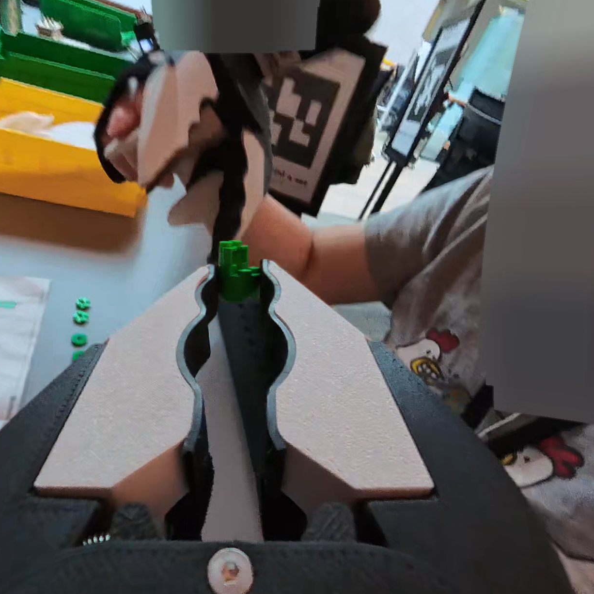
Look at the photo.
Question: Checking: how far is pixel [308, 395] from the yellow bin near [19, 148]?
Answer: 23.5in

Question: How far away does the small green lego assembly near [236, 273] sit from the point where this was shot?
Answer: 5.4in

Question: Guess how far the yellow bin near [19, 148] is from the lens.
Answer: 19.0in

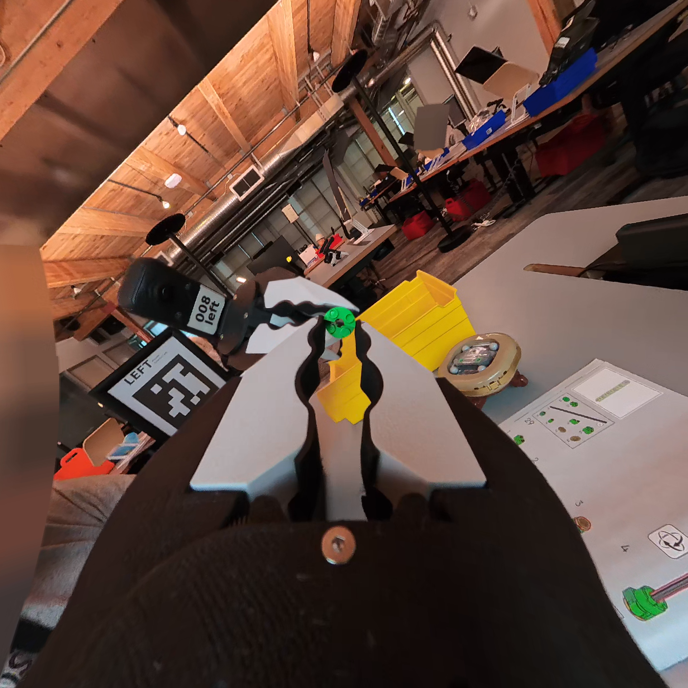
Question: Checking: how far is the booklet near [603, 484] from pixel [495, 84]?
Answer: 102.5in

Question: How far away does the booklet near [603, 484] sit from the point where this was shot?
Answer: 9.0in

Question: Guess how far pixel [22, 228] is from the lens.
Answer: 93.0in

